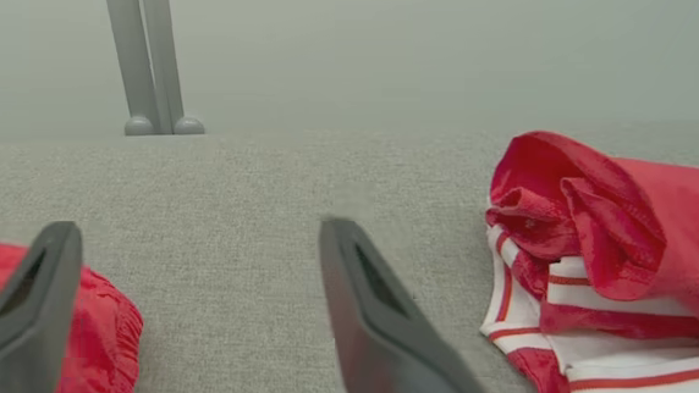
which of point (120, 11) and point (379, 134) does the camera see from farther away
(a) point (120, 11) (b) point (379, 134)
(a) point (120, 11)
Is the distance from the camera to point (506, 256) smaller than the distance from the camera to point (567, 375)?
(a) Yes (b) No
(b) No
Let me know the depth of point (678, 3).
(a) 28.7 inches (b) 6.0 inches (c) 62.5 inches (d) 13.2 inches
(a) 28.7 inches
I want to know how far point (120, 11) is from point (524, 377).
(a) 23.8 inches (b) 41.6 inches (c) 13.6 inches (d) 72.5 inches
(a) 23.8 inches
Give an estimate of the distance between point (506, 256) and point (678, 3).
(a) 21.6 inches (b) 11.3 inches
(a) 21.6 inches
